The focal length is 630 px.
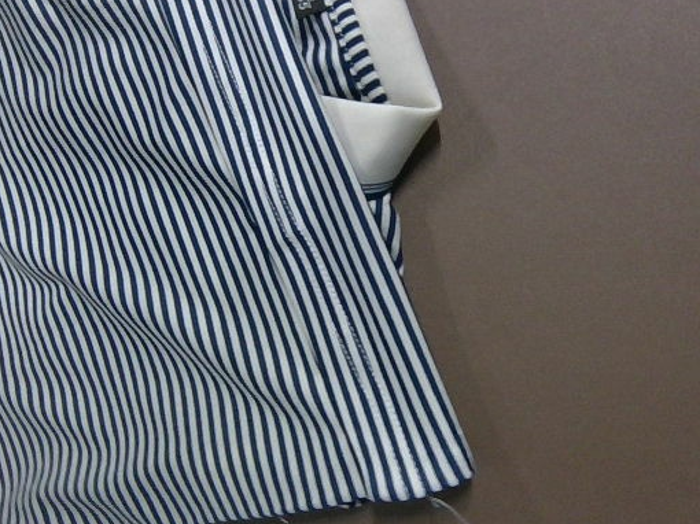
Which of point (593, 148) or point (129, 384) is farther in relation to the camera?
point (129, 384)

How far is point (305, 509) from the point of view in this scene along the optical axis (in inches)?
10.76

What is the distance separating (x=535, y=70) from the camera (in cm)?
25.0

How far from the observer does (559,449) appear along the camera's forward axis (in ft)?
0.809

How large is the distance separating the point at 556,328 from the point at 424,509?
0.094 m

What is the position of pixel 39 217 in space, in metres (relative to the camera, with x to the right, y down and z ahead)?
(-0.162, -0.023, 0.332)

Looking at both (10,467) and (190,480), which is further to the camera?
(10,467)

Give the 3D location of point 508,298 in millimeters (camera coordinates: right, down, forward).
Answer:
(63, 15, 253)

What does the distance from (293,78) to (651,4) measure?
0.141m

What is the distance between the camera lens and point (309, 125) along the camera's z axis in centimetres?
26.4

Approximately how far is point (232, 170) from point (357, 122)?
5.9cm

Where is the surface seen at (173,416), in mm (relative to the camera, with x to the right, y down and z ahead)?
(-85, 74, 304)

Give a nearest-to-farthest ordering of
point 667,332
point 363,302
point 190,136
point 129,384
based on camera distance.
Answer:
point 667,332, point 363,302, point 190,136, point 129,384

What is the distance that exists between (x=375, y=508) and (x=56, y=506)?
0.571ft

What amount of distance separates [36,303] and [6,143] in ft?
0.286

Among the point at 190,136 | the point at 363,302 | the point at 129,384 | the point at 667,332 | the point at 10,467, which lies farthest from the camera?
the point at 10,467

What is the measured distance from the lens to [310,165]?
0.265 m

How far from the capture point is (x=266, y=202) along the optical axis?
0.889ft

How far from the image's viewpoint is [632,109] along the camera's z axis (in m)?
0.237

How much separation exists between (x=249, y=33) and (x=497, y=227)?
0.444 feet

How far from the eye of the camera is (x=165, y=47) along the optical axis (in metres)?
0.294

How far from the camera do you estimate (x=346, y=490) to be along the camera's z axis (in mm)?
265

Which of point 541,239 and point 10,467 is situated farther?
point 10,467
